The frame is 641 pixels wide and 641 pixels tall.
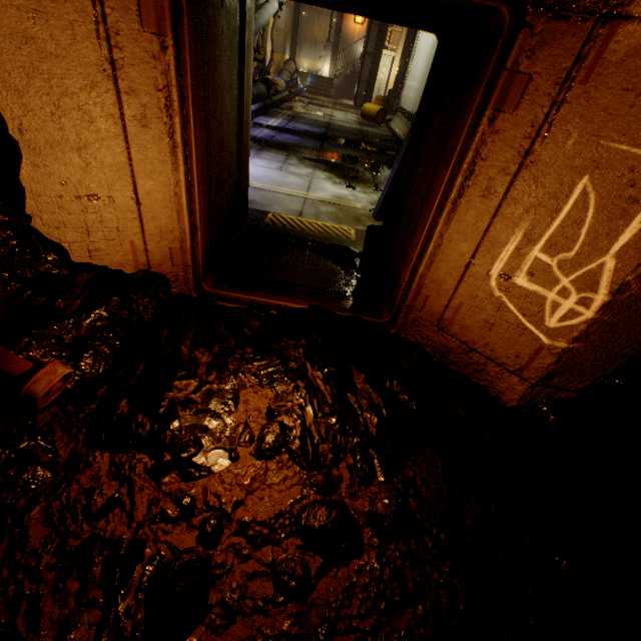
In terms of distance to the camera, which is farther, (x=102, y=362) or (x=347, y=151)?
(x=347, y=151)

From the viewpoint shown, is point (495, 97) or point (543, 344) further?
point (543, 344)

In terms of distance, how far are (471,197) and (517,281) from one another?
0.69 meters

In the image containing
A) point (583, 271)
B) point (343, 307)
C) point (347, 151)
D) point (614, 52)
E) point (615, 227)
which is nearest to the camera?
point (614, 52)

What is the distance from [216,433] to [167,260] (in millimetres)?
1595

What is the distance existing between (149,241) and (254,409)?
1.60 metres

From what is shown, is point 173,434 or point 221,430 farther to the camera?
point 221,430

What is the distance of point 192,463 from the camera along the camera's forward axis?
1765mm

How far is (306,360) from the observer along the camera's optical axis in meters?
2.51

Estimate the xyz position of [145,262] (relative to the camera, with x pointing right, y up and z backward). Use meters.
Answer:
(-1.45, 0.48, -2.66)

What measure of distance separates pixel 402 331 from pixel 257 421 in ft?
5.62

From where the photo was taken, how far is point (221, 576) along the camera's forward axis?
4.75ft

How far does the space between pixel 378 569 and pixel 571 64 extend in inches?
111

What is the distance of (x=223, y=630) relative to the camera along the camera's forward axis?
132 centimetres

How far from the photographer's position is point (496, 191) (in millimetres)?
2195

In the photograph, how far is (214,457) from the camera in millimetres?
1836

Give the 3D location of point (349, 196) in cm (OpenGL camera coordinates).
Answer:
(59, 256, -664)

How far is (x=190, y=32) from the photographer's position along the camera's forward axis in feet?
6.59

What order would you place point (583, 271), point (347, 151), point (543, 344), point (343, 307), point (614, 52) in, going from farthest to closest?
1. point (347, 151)
2. point (343, 307)
3. point (543, 344)
4. point (583, 271)
5. point (614, 52)

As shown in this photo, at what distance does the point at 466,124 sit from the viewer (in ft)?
7.14

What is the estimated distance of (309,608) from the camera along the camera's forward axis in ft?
4.63

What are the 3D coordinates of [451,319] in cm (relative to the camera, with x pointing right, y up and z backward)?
(113, 0, -278)

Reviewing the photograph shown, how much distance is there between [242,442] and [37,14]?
2.49 meters
